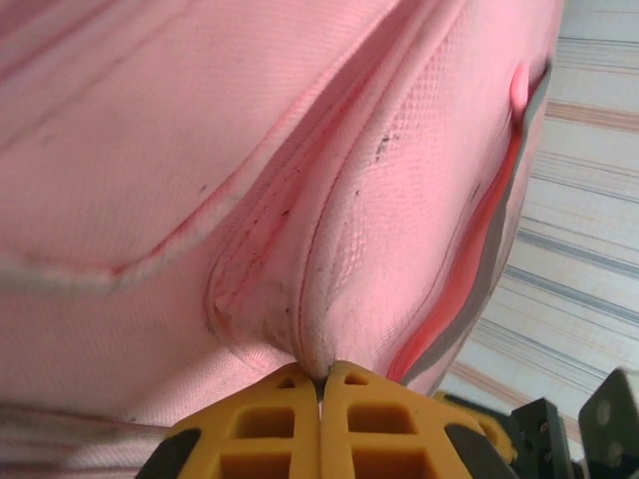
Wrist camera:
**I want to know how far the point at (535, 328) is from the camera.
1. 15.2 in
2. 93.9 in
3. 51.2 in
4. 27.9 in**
4

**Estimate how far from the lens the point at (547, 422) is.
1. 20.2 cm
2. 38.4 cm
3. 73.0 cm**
1

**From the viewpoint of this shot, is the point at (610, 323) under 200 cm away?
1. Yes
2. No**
1

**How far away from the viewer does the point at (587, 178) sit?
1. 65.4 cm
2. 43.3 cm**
1

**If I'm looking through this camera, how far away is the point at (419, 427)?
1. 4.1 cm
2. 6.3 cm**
2

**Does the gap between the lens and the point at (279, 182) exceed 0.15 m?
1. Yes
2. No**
2

